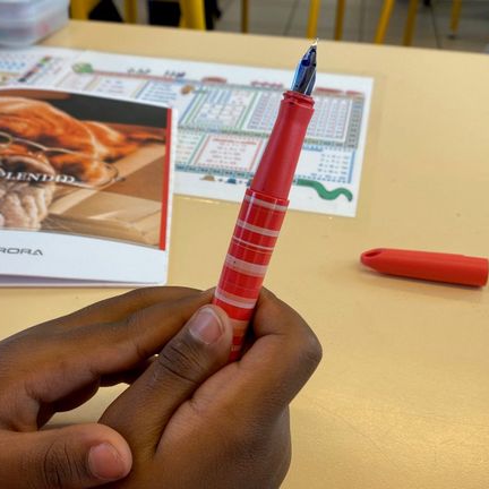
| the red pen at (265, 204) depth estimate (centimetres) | 35.0 |
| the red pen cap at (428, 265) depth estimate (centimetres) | 46.5 |
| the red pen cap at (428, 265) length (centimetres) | 6.0 |
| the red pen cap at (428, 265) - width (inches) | 0.5 |
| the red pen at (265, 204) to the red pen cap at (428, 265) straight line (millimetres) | 145 |
